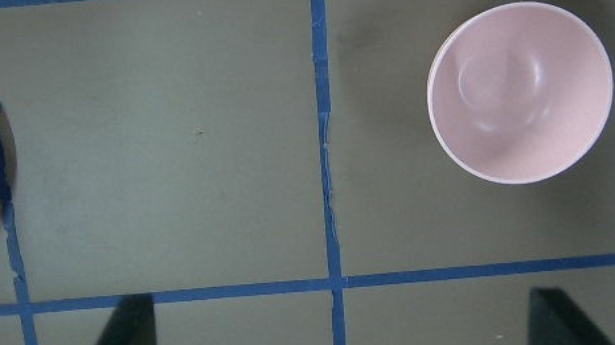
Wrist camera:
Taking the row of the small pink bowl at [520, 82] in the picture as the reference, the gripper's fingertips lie below it.
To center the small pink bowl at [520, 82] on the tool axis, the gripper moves 147 mm right and 31 mm up.
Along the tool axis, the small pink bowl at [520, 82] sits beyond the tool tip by 281 mm.
